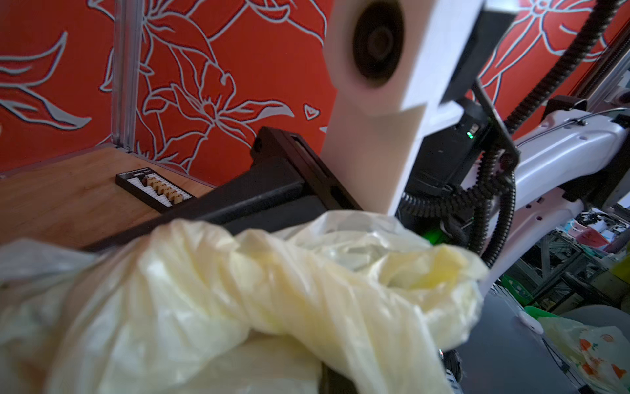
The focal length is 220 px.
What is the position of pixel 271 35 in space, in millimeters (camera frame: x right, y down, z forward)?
(-107, -331, 504)

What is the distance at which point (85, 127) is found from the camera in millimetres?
499

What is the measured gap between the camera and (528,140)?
25.3 centimetres

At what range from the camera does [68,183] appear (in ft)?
1.308

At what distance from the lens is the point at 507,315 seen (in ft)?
2.111

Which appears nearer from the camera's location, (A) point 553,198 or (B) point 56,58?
(A) point 553,198

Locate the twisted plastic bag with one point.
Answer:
(272,290)

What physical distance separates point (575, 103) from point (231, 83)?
2.023 ft

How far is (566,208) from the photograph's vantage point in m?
0.285

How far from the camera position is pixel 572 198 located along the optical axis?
27.6cm

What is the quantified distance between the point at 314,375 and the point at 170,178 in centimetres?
58.9

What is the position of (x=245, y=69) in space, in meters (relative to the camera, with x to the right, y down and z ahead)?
(-0.176, -0.274, 0.534)

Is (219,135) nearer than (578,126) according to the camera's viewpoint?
No

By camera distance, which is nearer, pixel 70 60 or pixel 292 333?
pixel 292 333

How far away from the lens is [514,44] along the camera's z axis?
1.576ft

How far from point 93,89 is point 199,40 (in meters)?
0.250

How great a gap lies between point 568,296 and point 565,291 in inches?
7.68

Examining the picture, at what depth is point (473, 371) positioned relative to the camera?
0.427 meters
